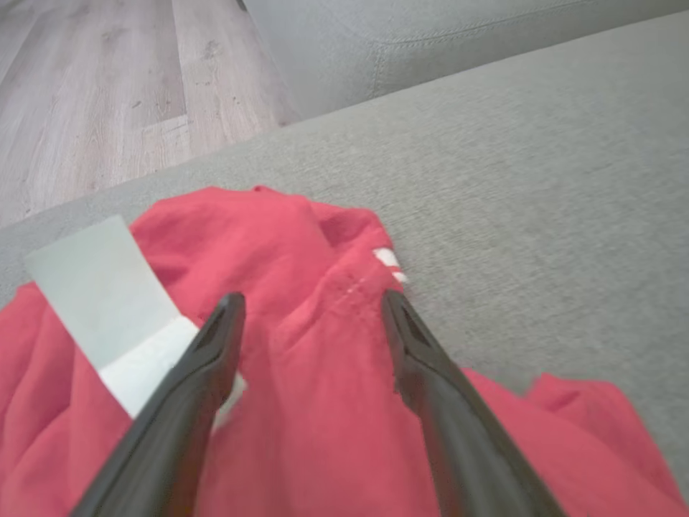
- camera to the wooden floor at x=68, y=108 distance pls
[A] 1037 mm
[B] 247 mm
[C] 643 mm
[D] 399 mm
- A
- i need the depth for point x=579, y=52
[A] 282 mm
[B] 470 mm
- A
- How much further away from here is point x=561, y=186 than point x=567, y=398?
[A] 48 mm
[B] 32 mm
[C] 71 mm
- C
- Is distance camera to point x=623, y=288 smaller than 100 mm?
[A] No
[B] Yes
- A
- From the camera, how far is point x=130, y=190?
[A] 235 mm
[B] 1451 mm
[C] 431 mm
[D] 791 mm
- A
- is the camera less than 80 mm away from point x=351, y=197
[A] No
[B] Yes
- A
- Camera distance of point x=302, y=141?
[A] 135 mm
[B] 432 mm
[C] 241 mm
[D] 75 mm
- C
- From the wooden floor at x=68, y=108, how far is point x=130, y=190?
[A] 1166 mm
[B] 533 mm
- A
